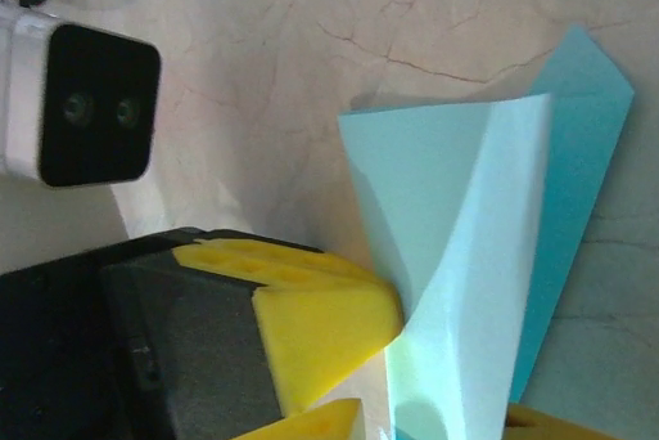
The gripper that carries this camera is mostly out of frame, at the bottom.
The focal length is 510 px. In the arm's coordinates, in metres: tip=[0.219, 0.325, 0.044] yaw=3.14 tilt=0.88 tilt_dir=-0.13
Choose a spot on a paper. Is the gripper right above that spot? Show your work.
Paper: pixel (475, 259)
Where the gripper would land: (514, 365)
Error right in the image ~ -0.013 m
Error up in the image ~ 0.021 m
Image right, in the arm's axes = (cos(yaw), sin(yaw)) = (cos(3.14), sin(3.14)) = (-1.000, 0.002)
Image up, in the arm's axes = (-sin(yaw), cos(yaw)) = (-0.002, -1.000)
Move = error right * image right + error up * image up = -0.013 * (-1.000, 0.002) + 0.021 * (-0.002, -1.000) = (0.013, -0.021) m
Target = tip + move = (0.219, 0.325) + (0.013, -0.021) = (0.232, 0.304) m
Length of the move = sqrt(0.013**2 + (-0.021)**2) = 0.025 m
Lined up (within 0.02 m)? 0.025 >= 0.02, so no
